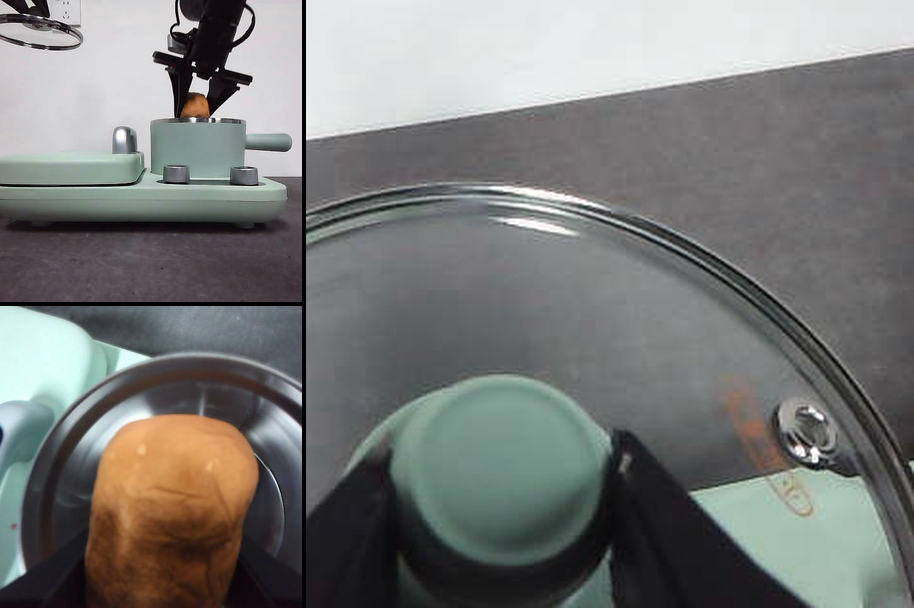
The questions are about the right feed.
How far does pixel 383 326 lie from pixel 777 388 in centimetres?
8.0

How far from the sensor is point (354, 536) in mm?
93

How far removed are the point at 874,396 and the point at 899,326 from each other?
2.01 inches

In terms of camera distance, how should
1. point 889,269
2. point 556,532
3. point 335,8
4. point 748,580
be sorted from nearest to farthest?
point 748,580, point 556,532, point 335,8, point 889,269

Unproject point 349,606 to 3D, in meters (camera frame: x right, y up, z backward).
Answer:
(-0.027, -0.031, -0.089)

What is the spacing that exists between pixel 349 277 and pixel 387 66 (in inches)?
15.89

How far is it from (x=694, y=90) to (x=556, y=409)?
0.54 m

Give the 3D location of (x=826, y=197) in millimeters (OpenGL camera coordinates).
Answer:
(140, 71, -589)

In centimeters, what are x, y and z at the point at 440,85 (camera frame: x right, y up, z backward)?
(-11.2, 14.6, -56.7)

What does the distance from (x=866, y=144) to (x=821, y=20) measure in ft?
0.31

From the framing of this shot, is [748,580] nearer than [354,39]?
Yes

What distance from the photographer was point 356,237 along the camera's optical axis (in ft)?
0.57

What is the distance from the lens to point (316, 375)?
6.74 inches

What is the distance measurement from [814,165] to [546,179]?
0.18 meters

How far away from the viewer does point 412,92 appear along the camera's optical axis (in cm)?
56.6

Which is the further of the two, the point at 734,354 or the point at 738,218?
the point at 738,218

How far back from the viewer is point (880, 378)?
52.2 centimetres

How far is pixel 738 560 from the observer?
9.0cm

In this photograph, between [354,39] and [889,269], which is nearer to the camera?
[354,39]

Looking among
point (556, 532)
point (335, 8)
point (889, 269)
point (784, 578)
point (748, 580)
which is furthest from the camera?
point (889, 269)

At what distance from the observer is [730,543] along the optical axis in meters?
0.09

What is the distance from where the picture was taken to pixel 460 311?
182 millimetres

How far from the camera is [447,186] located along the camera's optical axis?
0.588ft
